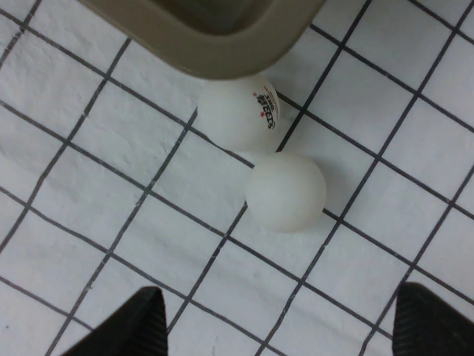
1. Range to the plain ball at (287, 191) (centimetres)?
22.9
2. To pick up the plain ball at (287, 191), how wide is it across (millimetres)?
40
